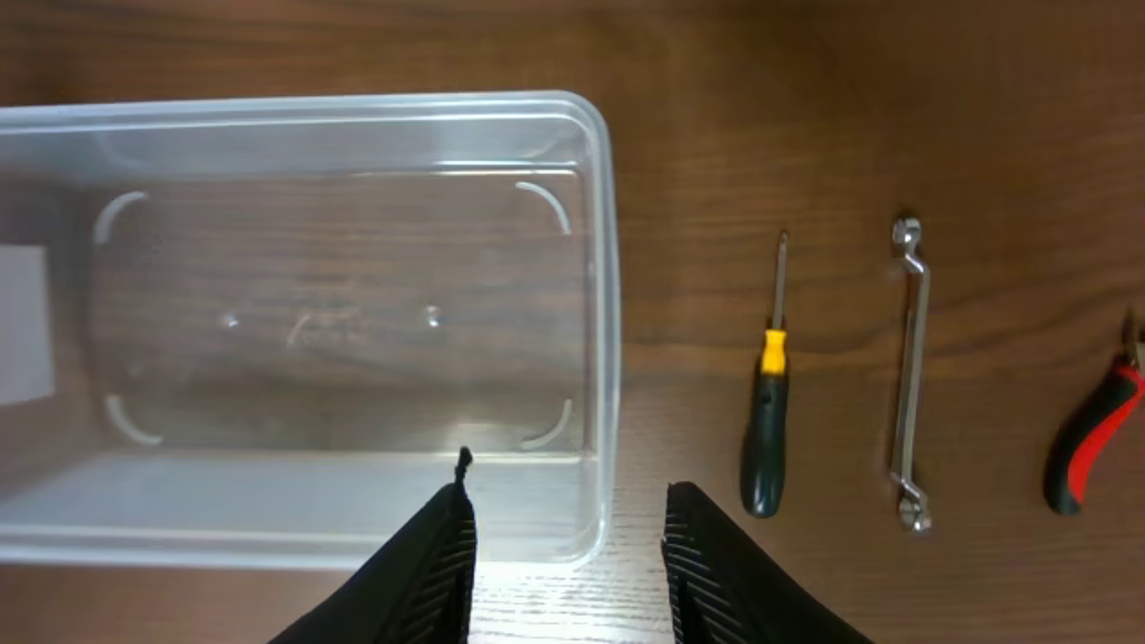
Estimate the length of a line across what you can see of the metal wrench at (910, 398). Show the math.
Real size ≈ 16.6 cm
Opposite edges: (909, 217), (911, 530)
Size in the image = √((911 − 909)² + (530 − 217)²) = 313 px
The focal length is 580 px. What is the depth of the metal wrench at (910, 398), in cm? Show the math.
Distance from the camera = focal length × real size / size in the image = 580 × 16.6 / 313 = 30.8 cm
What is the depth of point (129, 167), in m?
0.327
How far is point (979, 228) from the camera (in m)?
0.300
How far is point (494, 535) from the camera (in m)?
0.254
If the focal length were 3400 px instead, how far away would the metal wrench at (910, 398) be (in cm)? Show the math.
Distance from the camera = focal length × real size / size in the image = 3400 × 16.6 / 313 = 180.3 cm
